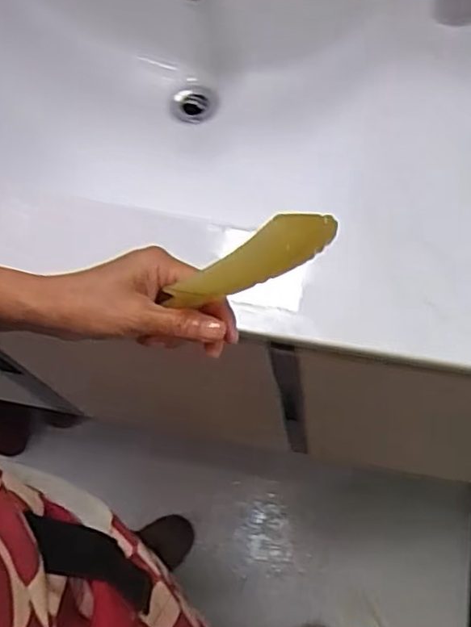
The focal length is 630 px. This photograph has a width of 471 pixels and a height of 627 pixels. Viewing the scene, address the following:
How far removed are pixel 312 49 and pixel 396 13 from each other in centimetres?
11.1

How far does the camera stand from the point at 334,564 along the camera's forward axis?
4.136 ft

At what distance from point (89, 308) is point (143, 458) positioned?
973 mm

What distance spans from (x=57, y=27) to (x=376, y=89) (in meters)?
0.396

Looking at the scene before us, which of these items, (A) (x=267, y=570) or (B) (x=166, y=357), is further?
(A) (x=267, y=570)

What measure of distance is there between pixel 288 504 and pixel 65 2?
984mm

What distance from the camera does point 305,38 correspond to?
726 mm

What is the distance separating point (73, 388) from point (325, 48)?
553mm

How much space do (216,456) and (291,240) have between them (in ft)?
3.401

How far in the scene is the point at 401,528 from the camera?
125.1 centimetres

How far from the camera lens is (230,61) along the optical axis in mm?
778

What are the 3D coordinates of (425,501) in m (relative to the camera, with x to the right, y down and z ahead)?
(0.384, 0.378, 1.239)

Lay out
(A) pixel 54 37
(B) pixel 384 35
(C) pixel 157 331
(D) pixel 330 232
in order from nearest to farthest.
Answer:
(D) pixel 330 232, (C) pixel 157 331, (B) pixel 384 35, (A) pixel 54 37

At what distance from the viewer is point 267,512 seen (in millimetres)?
1298

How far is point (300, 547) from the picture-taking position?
1.276m

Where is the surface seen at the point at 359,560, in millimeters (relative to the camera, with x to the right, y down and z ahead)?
(254, 497, 1257)

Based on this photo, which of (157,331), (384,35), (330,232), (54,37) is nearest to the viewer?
(330,232)

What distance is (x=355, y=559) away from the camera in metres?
1.259

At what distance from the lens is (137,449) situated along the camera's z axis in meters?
1.324

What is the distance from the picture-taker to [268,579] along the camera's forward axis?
1.250 metres

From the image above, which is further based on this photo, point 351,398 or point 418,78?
point 351,398

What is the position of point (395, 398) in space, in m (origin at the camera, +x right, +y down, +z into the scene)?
(0.196, 0.103, 0.750)

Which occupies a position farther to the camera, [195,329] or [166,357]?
[166,357]
